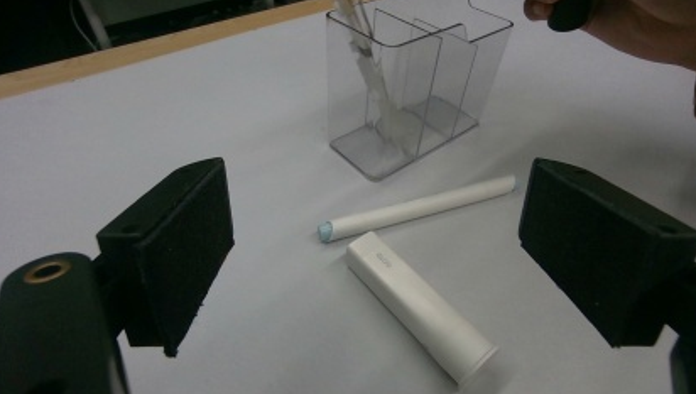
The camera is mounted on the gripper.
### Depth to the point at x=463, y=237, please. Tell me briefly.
Roughly 23.7 centimetres.

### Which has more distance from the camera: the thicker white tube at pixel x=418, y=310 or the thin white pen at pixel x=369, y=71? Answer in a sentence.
That's the thin white pen.

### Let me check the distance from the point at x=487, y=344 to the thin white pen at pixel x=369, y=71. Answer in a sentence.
They're about 15.9 centimetres apart.

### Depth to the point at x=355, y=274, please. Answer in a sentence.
I'd estimate 21.6 centimetres.

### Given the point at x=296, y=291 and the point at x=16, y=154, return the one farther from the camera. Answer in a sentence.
I'd go with the point at x=16, y=154.

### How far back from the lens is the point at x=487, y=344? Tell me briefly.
Roughly 16.7 centimetres.

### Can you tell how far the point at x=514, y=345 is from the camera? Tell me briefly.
Roughly 18.9 centimetres from the viewpoint.

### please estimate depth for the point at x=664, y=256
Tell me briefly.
6.3 centimetres from the camera.

